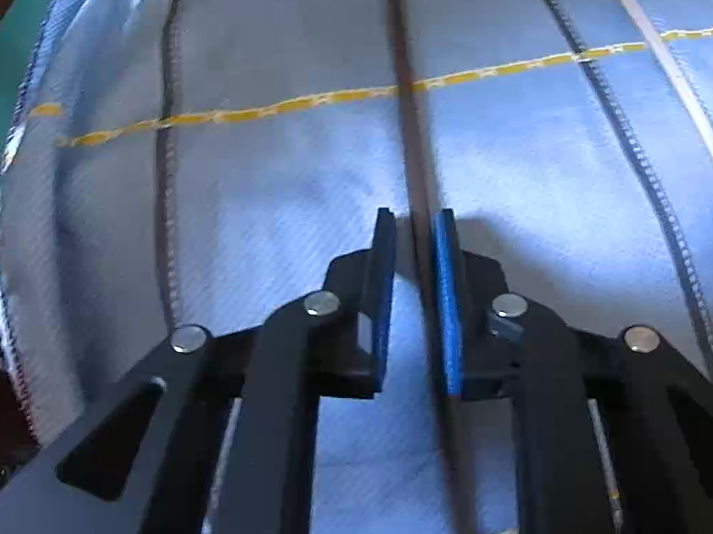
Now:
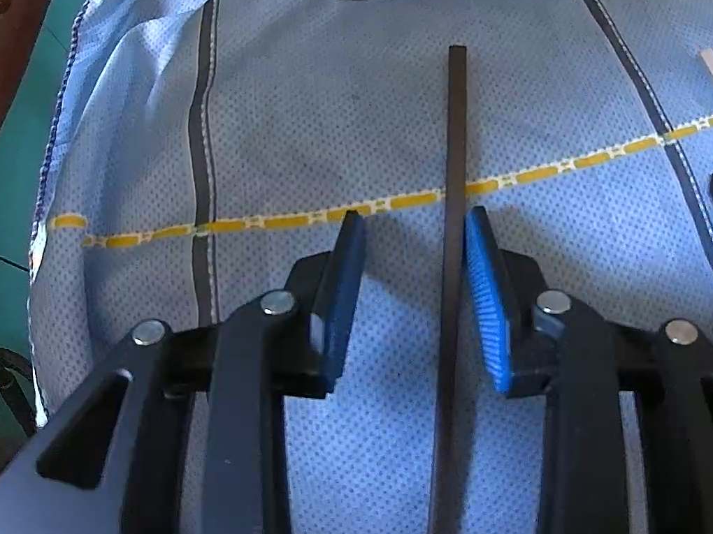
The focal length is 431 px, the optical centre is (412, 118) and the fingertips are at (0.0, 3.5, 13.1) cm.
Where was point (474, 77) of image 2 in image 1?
[412, 8]
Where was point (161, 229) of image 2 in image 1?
[128, 126]
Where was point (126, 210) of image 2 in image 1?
[98, 113]
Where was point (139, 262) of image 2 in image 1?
[106, 155]
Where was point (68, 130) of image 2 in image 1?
[48, 53]
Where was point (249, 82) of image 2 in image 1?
[214, 9]
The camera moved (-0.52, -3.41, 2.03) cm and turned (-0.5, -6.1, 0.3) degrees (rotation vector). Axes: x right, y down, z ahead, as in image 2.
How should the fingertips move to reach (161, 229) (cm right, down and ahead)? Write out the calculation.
In image 1: (128, 126)
Lens distortion: too large to triangulate
Depth by eye ≈ 12.2 cm
Right of the camera ≈ -8.3 cm
Down from the camera ≈ 3.7 cm
Offset = (right, down, depth) − fingertips = (-8.3, 3.7, 12.2) − (0.0, 3.5, 13.1) = (-8.3, 0.2, -0.9) cm
If I closed now, would that point be between the fingertips? no
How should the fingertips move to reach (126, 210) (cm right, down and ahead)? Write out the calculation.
In image 1: (98, 113)
Lens distortion: too large to triangulate
Depth by eye ≈ 12.4 cm
Right of the camera ≈ -10.0 cm
Down from the camera ≈ 3.2 cm
Offset = (right, down, depth) − fingertips = (-10.0, 3.2, 12.4) − (0.0, 3.5, 13.1) = (-10.0, -0.3, -0.7) cm
If I closed now, would that point be between the fingertips? no
